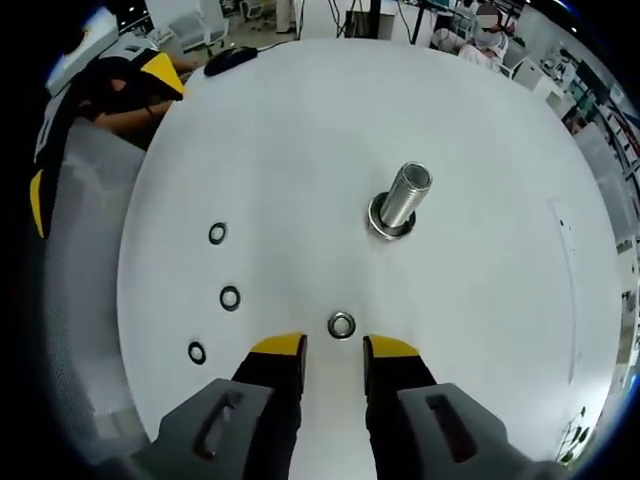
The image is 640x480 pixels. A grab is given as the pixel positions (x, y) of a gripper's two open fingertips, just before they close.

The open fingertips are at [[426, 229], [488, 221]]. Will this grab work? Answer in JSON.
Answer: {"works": false, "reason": "finger_hits_object"}

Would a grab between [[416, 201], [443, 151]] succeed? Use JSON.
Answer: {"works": false, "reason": "finger_hits_object"}

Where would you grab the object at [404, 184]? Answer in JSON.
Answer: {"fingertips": [[385, 181], [415, 226]]}

